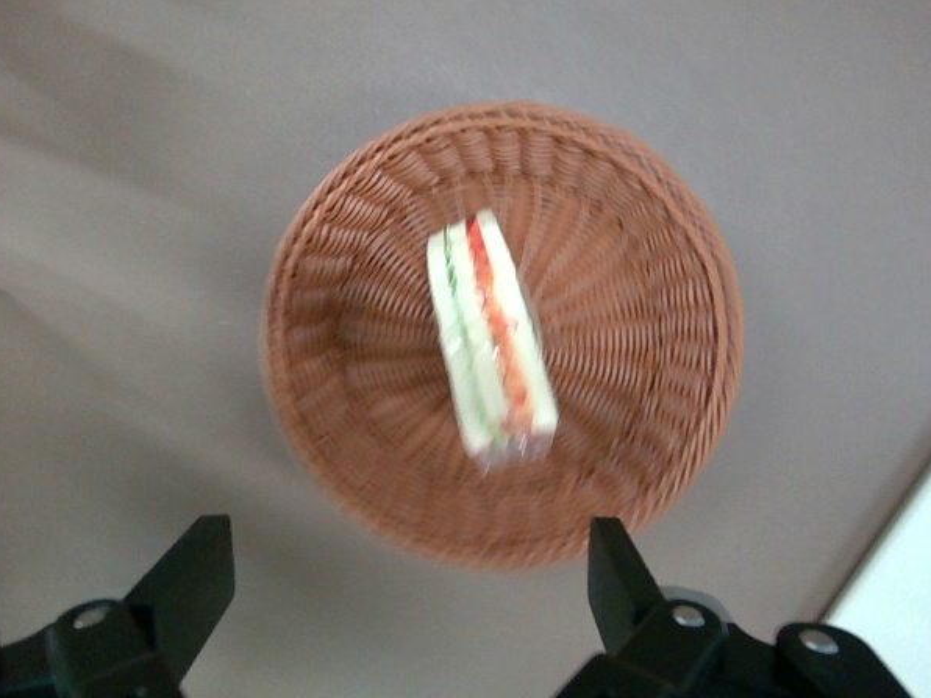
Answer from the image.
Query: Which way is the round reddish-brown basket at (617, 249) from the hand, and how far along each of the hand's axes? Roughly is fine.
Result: Right 12 centimeters, up 7 centimeters, forward 25 centimeters.
